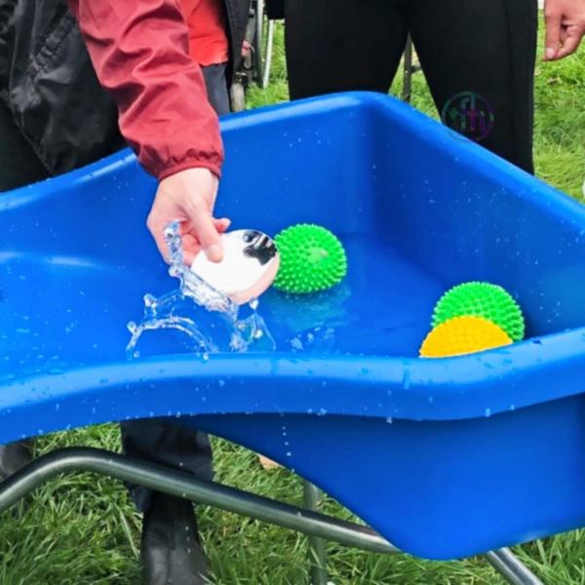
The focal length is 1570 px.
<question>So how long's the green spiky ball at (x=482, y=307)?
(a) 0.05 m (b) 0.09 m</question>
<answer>b</answer>
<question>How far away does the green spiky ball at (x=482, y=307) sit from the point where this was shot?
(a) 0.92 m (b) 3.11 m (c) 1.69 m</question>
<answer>c</answer>
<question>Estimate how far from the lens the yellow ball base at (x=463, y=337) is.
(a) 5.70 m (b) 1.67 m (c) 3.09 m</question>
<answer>b</answer>
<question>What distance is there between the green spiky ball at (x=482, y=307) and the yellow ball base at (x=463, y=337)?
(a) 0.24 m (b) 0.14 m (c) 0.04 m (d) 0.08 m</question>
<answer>c</answer>
